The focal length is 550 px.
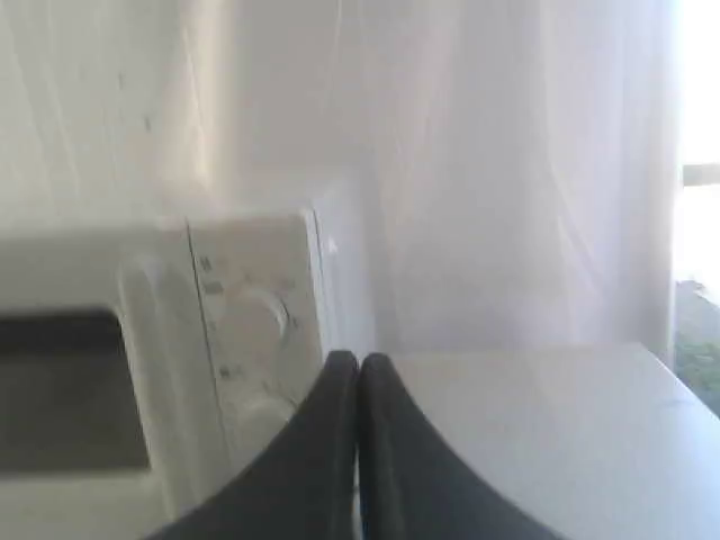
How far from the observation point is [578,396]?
2.087 feet

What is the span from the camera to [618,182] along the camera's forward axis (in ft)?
2.483

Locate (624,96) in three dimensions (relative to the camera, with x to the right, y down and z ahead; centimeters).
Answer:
(34.6, -19.7, 72.8)

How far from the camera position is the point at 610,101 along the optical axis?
0.731 m

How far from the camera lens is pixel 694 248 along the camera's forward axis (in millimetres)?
800

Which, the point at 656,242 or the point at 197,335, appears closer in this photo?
the point at 197,335

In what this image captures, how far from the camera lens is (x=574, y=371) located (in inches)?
27.55

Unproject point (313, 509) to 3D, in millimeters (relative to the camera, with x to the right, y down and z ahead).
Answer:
(-5, 30, 63)

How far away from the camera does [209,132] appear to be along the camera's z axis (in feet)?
2.615

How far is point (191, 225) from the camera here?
0.367 metres

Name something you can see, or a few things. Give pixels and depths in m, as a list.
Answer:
- knob panel (250, 248): 0.366 m

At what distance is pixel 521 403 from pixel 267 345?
0.372 meters

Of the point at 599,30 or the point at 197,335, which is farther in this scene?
the point at 599,30

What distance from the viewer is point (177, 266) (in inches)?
14.64

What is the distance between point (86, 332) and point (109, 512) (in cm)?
15.8

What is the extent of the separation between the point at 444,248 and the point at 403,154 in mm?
147

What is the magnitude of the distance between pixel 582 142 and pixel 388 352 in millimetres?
408
